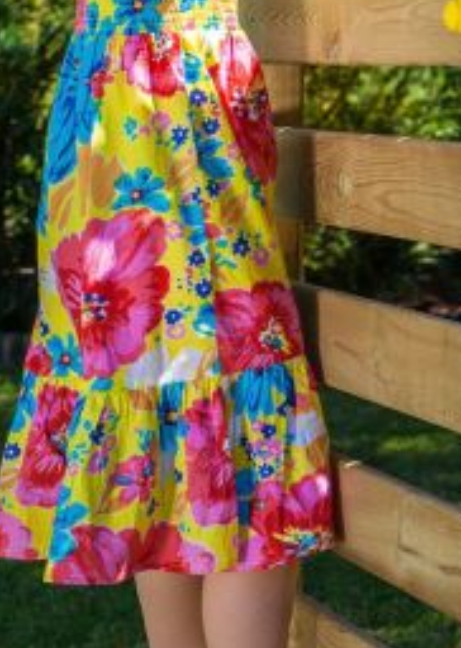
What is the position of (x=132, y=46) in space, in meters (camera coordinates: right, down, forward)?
(-0.12, -0.33, 2.54)

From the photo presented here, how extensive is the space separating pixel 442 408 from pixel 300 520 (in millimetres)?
347

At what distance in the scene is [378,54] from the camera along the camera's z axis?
7.80 ft

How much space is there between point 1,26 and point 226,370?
7924 mm

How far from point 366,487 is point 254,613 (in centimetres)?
20

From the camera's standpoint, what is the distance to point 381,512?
247cm

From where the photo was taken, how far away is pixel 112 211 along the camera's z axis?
8.29 ft

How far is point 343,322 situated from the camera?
8.44 ft

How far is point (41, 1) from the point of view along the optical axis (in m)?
10.3

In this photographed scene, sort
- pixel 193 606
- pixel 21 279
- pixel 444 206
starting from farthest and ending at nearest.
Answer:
pixel 21 279, pixel 193 606, pixel 444 206

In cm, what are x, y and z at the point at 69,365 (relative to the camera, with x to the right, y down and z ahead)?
(-20, 5, 257)

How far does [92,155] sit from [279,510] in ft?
1.58

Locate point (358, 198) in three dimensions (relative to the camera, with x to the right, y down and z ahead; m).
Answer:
(0.15, -0.15, 2.51)

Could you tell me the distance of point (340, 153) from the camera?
2.56m

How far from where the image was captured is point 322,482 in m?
2.57

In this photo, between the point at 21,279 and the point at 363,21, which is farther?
the point at 21,279

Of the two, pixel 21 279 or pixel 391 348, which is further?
pixel 21 279

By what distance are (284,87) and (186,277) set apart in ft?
1.46

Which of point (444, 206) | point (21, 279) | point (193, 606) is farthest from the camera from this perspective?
point (21, 279)

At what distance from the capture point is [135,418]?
250 centimetres

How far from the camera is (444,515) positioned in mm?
2281

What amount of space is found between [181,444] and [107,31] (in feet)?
1.68

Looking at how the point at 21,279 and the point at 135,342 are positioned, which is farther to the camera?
the point at 21,279
